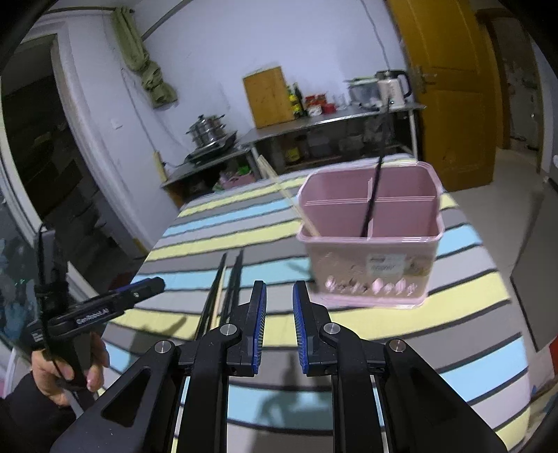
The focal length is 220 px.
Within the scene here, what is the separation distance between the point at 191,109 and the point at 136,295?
1799 millimetres

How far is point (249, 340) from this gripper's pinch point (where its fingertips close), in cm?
5.6

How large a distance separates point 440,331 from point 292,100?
159.7cm

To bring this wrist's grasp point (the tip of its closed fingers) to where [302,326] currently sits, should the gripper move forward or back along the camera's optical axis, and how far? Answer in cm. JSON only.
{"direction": "back", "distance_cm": 4.6}

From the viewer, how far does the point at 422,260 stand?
17.1cm

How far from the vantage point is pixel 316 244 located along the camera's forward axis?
0.690ft

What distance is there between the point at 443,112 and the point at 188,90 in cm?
192.7

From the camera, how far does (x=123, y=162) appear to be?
107.5 cm

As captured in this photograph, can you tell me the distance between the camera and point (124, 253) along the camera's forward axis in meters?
2.299

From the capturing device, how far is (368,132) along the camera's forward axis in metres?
1.324

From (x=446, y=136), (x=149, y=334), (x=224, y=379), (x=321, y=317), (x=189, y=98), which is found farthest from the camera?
(x=189, y=98)

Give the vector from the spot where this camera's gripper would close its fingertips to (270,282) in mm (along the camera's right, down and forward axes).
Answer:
(-12, 40, 202)

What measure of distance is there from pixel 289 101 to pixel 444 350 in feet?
5.248

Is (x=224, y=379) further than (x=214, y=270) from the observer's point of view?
No

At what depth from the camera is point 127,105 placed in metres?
1.047

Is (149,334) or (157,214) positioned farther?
(157,214)

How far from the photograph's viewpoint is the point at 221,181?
4.627 feet

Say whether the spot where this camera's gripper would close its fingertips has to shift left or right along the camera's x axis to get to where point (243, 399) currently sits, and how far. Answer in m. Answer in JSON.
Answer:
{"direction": "left", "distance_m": 0.040}

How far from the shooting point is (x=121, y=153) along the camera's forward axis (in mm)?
1058

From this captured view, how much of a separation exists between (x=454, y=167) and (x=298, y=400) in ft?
5.839

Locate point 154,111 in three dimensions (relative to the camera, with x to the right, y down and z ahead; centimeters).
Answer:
(-100.2, -99.5, 133.1)

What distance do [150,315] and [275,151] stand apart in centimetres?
140.9

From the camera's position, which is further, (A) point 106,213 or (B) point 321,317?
(A) point 106,213

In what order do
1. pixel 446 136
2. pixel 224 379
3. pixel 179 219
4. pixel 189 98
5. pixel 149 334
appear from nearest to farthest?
pixel 224 379 → pixel 149 334 → pixel 179 219 → pixel 446 136 → pixel 189 98

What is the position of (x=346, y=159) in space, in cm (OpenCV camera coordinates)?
(48.0, -51.2, 137.4)

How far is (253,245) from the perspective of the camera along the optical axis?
0.418 meters

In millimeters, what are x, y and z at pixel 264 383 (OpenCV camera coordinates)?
(-15, 174, 204)
